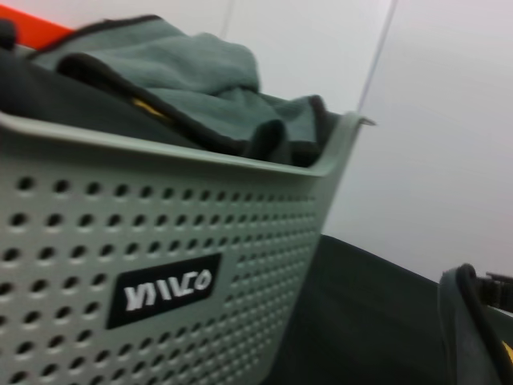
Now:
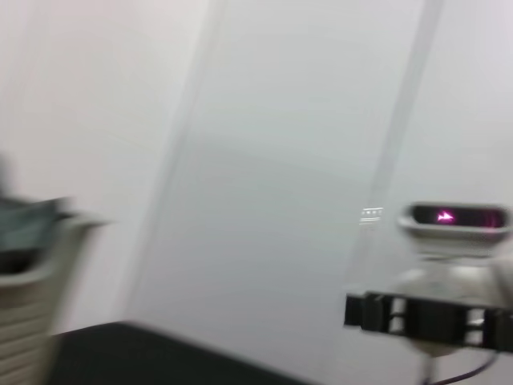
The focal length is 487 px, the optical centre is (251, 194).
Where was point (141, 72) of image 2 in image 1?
out of view
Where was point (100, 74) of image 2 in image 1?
out of view
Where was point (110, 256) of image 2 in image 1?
hidden
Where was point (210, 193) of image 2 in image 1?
[453, 108]
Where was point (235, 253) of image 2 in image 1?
[476, 178]
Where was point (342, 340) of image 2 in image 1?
out of view
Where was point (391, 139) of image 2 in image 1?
out of view
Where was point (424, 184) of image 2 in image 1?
out of view
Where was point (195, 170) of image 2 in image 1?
[437, 81]
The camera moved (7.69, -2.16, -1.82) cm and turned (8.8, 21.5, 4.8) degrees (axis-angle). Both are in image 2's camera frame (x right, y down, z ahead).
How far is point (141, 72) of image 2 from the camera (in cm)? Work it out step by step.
Same point in image 1: out of view, so can't triangulate
Estimated depth ~ 85.4 cm
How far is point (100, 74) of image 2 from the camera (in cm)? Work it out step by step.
Same point in image 1: out of view, so can't triangulate
Estimated depth ~ 75.2 cm
